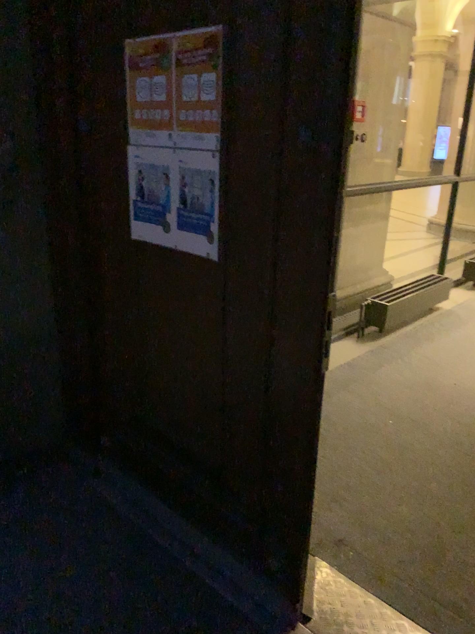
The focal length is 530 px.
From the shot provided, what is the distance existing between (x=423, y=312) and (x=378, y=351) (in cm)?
88

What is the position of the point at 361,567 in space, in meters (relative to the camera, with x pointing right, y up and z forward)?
(0.46, -0.96, 1.96)

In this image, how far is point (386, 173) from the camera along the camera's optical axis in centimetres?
457

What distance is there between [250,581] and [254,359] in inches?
31.4

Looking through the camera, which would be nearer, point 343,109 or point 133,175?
point 343,109

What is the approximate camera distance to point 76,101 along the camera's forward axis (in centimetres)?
189

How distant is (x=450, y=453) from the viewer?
2.67 metres

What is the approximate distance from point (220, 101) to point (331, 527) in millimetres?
1679

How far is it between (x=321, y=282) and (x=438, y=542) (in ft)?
4.63

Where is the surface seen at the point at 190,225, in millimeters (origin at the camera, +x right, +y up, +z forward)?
(-140, 258, 1603)

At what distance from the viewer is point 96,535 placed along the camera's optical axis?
200 cm

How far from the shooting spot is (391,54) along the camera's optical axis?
429 centimetres

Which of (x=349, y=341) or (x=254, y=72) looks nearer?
(x=254, y=72)

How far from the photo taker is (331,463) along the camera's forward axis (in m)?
2.59

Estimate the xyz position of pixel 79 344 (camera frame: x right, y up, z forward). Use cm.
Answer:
(-67, -14, 223)

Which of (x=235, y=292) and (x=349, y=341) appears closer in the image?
(x=235, y=292)

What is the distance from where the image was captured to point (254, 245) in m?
1.41

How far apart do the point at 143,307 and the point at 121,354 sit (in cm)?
28

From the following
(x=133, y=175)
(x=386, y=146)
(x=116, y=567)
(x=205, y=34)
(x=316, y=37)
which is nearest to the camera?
(x=316, y=37)

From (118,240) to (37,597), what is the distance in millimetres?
1232

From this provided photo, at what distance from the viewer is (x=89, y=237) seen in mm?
2029

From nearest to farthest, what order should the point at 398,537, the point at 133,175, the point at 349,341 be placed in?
the point at 133,175 → the point at 398,537 → the point at 349,341

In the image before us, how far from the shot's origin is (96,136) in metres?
1.85
